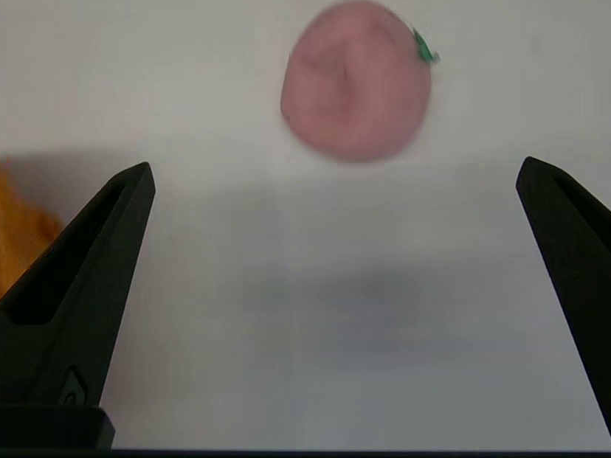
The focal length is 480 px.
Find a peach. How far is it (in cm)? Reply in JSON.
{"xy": [356, 81], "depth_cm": 24.7}
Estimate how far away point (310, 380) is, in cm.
26.4
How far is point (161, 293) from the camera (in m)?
0.256
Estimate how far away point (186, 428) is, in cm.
26.4
